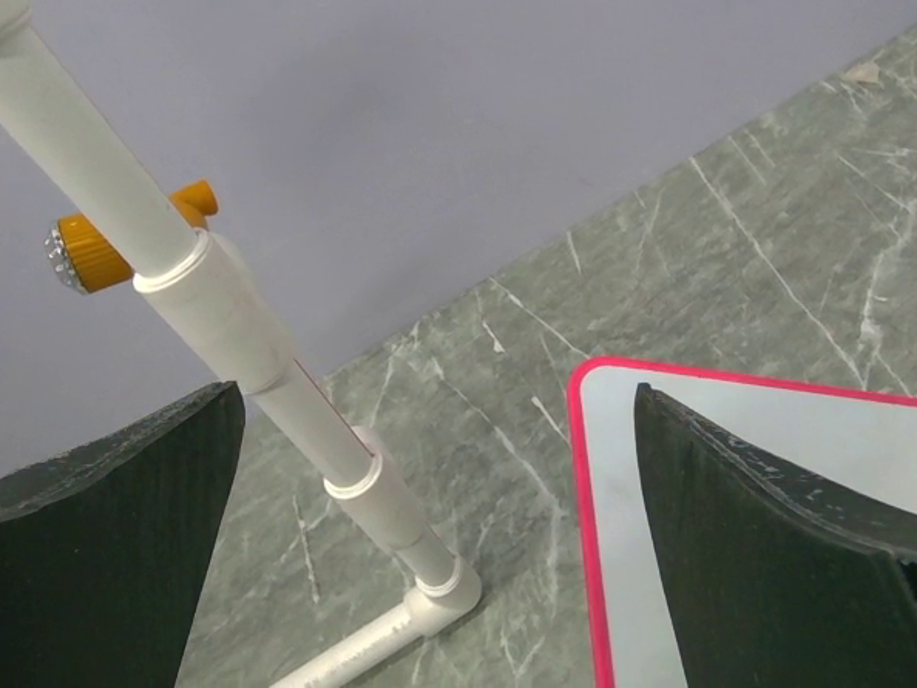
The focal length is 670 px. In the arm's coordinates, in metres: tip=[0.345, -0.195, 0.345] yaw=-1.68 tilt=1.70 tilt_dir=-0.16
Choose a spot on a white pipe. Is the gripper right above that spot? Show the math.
White pipe: at (196, 279)
Spot straight below the gripper: below the picture
Offset right in the picture ≈ -0.099 m
Offset up in the picture ≈ 0.088 m
Picture right, in the arm's axes = (cos(yaw), sin(yaw)) = (cos(-1.68), sin(-1.68)) = (-0.109, -0.994)
Picture up, in the arm's axes = (-sin(yaw), cos(yaw)) = (0.994, -0.109)
Move = offset right × picture right + offset up × picture up = -0.099 × (-0.109, -0.994) + 0.088 × (0.994, -0.109) = (0.098, 0.089) m
New position = tip + move = (0.345, -0.195) + (0.098, 0.089) = (0.443, -0.106) m
Distance to move = √(0.098² + 0.089²) = 0.132 m
Lined up (within 0.02 m)? 0.132 ≥ 0.02, so no
